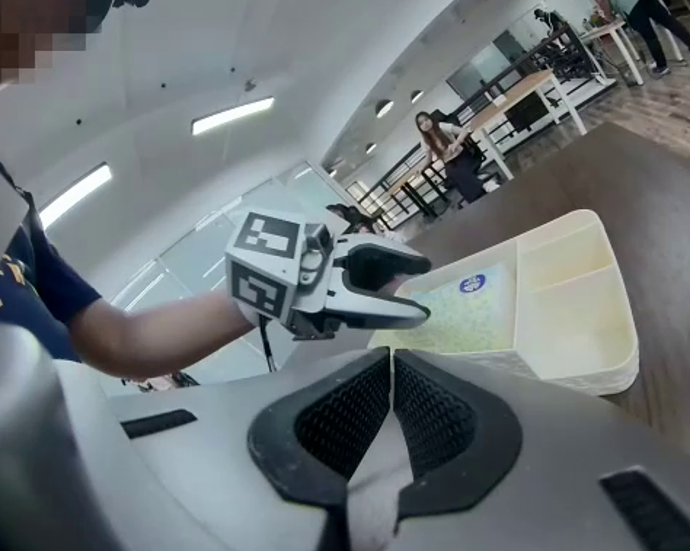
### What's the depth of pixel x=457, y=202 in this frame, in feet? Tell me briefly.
Close to 8.3 ft.

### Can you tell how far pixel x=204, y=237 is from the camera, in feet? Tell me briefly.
Maybe 9.8 ft.

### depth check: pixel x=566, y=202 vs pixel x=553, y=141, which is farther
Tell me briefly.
Pixel x=553, y=141 is further.

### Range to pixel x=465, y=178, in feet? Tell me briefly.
Close to 6.1 ft.

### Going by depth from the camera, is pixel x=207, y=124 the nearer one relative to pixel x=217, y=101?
Yep.

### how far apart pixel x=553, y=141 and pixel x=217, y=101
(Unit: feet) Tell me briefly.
About 14.7 ft.

